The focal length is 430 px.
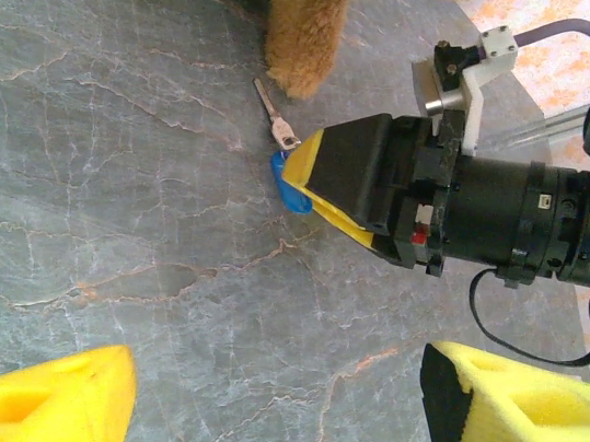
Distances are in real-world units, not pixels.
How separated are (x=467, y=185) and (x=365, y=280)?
133 millimetres

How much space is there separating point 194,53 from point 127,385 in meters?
0.213

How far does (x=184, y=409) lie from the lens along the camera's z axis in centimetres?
20.4

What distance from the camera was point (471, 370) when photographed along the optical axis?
0.078 metres

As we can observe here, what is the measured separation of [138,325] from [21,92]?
115 millimetres

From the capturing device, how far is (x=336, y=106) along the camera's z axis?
348mm

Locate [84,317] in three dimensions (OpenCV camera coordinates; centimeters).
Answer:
(-9.0, 4.1, 17.9)

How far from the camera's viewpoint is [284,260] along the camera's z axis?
0.887 feet

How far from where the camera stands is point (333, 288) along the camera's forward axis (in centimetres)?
29.9

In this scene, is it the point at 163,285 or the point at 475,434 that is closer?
the point at 475,434

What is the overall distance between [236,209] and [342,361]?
12.5 centimetres

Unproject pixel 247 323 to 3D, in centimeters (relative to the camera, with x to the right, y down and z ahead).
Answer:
(-2.6, 5.7, 24.1)

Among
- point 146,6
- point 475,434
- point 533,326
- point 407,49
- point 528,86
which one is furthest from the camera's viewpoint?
point 528,86

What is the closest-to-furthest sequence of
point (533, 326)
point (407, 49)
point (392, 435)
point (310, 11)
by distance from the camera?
1. point (310, 11)
2. point (392, 435)
3. point (407, 49)
4. point (533, 326)

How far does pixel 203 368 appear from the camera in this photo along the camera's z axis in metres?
0.215

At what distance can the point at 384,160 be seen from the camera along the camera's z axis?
225 millimetres

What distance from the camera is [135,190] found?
208mm

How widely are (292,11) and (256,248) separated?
5.89 inches

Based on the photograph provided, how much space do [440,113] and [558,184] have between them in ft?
0.237

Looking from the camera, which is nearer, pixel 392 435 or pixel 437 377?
pixel 437 377

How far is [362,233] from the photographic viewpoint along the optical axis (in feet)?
0.825

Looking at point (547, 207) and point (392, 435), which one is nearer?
point (547, 207)

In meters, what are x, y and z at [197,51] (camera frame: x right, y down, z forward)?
(-0.059, -0.103, 0.255)
